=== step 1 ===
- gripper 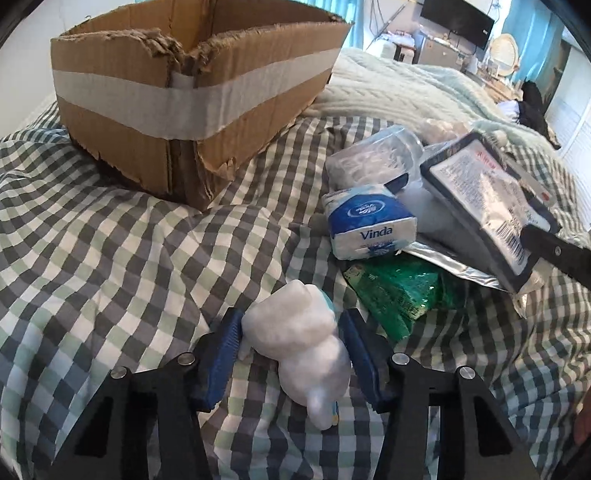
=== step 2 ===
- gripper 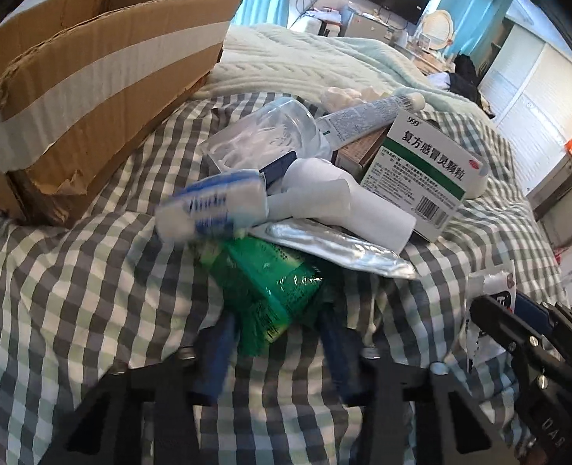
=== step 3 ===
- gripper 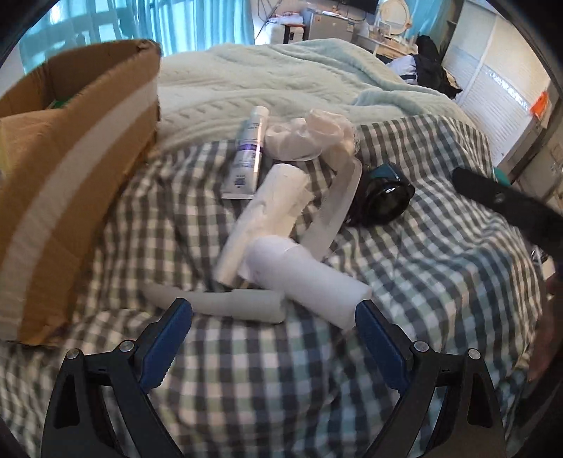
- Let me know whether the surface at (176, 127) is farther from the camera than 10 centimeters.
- yes
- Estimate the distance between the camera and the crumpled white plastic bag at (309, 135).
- 18.8 centimeters from the camera.
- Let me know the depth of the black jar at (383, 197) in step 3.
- The black jar at (383, 197) in step 3 sits about 19.5 centimeters away.
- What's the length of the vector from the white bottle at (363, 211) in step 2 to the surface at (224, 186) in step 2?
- Around 9.8 centimeters, point to point.
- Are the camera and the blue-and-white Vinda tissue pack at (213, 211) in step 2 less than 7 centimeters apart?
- no
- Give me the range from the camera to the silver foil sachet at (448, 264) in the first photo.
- 13.2 centimeters, roughly.
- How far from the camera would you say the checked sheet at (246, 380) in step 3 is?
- The checked sheet at (246, 380) in step 3 sits about 11.4 centimeters away.
